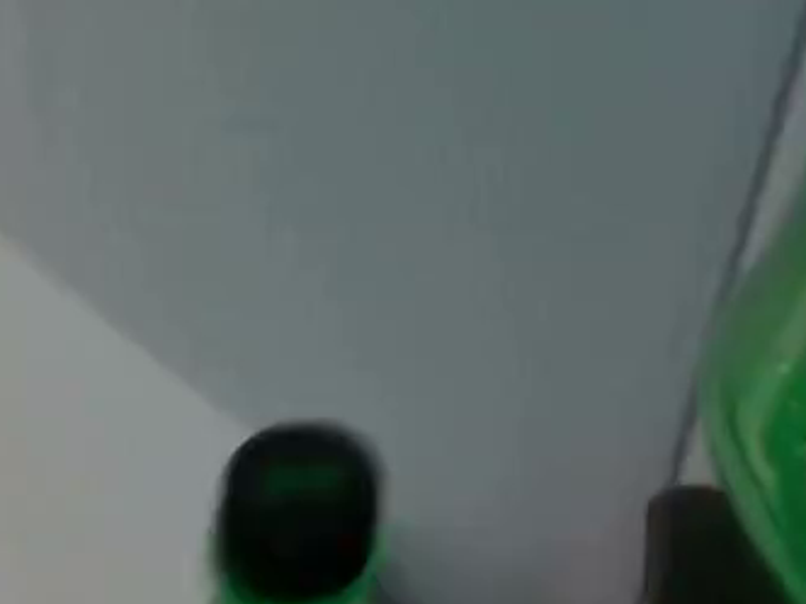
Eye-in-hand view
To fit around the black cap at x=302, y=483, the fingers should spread 2.8 centimeters.
